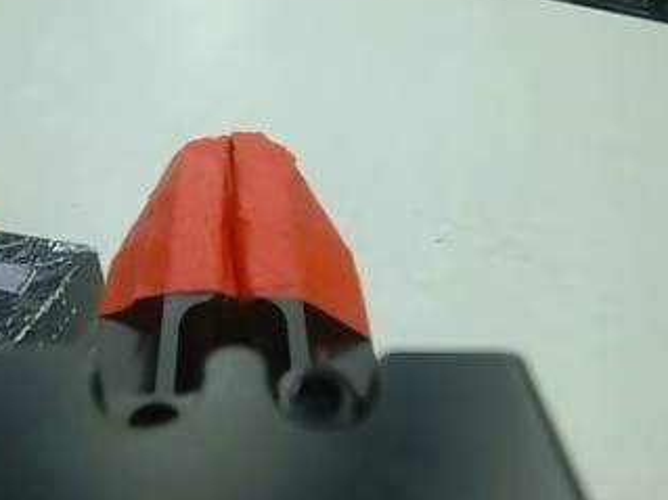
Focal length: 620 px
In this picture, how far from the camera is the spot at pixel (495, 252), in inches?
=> 13.4 in
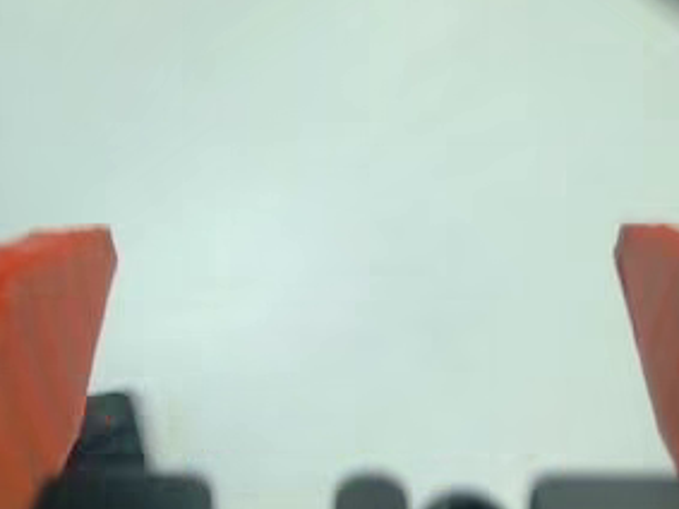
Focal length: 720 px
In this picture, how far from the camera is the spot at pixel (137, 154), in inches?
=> 12.2 in
